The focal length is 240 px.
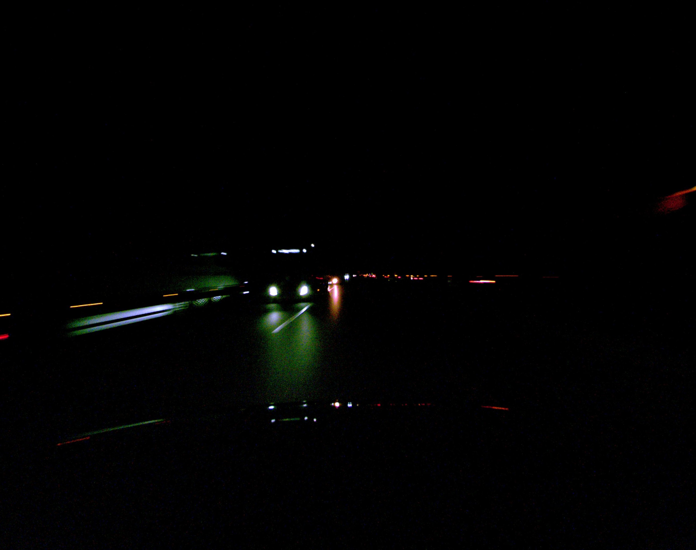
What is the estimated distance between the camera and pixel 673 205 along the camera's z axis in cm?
2205

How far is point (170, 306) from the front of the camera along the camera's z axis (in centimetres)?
862

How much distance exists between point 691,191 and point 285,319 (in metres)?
33.3

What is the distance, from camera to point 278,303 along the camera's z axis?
1531 cm

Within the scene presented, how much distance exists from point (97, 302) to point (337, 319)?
21.7 ft

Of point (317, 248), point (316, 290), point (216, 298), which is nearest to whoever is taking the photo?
point (216, 298)

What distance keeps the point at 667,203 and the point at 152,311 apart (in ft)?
135

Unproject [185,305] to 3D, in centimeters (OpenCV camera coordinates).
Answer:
(-634, 108, 946)

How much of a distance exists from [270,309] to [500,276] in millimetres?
42518

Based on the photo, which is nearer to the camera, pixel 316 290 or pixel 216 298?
pixel 216 298

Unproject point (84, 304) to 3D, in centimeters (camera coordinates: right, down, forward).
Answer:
(-624, 63, 575)

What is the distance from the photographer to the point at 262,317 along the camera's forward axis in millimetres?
10386

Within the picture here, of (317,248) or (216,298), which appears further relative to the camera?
(317,248)

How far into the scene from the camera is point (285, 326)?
822cm

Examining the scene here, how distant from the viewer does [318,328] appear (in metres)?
7.86

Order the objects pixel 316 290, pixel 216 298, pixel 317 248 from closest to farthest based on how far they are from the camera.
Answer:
pixel 216 298 → pixel 316 290 → pixel 317 248

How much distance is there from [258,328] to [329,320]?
2.49m

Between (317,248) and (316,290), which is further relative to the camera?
(317,248)

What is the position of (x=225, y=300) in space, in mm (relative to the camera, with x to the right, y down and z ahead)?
(-6335, 1158, 12478)

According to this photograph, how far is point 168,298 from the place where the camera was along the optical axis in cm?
861

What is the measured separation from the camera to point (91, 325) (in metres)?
5.98

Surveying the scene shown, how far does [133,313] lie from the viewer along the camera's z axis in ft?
28.3

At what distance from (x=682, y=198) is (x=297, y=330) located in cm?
3620
